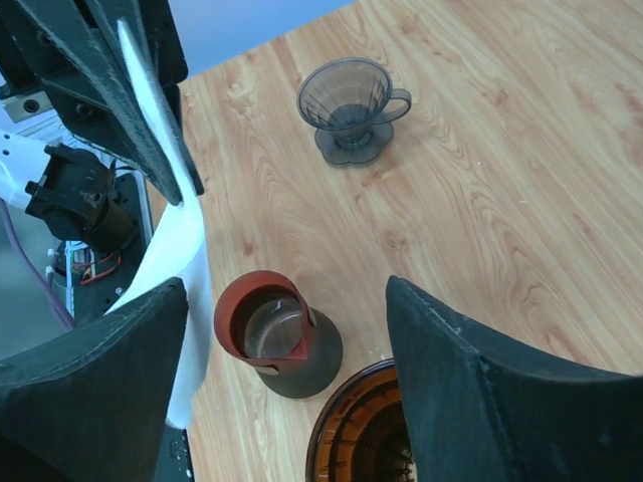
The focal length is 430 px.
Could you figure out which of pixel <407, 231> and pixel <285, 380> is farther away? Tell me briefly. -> Pixel <407, 231> is further.
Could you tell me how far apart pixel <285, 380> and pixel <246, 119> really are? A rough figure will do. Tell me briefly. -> approx 38 cm
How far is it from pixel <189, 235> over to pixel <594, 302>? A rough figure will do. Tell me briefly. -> My estimate is 39 cm.
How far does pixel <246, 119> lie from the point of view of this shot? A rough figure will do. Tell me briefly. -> Pixel <246, 119> sits about 61 cm away.
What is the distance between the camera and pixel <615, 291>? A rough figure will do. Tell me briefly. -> The depth is 41 cm.
